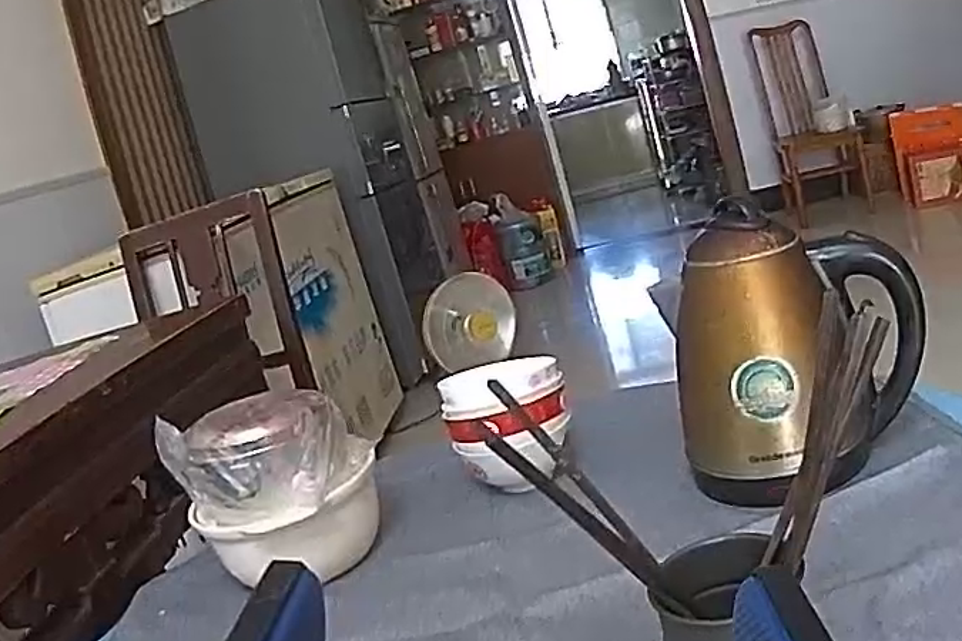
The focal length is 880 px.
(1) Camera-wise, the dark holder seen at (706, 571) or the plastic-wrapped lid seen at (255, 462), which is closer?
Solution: The dark holder.
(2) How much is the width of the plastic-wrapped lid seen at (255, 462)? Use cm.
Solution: Approx. 15.8 cm.
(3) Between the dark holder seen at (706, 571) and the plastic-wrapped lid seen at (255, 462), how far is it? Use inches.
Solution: Approx. 16.0 in.
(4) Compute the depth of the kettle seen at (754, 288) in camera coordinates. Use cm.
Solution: Approx. 64.1 cm.
